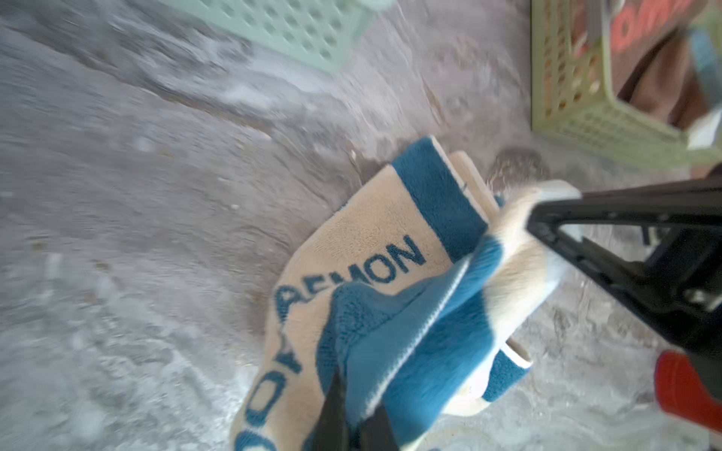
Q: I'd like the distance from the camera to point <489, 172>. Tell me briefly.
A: 0.294 m.
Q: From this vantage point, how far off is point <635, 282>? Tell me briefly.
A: Close to 0.128 m.
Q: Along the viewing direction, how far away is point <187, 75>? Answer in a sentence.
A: It's about 0.191 m away.
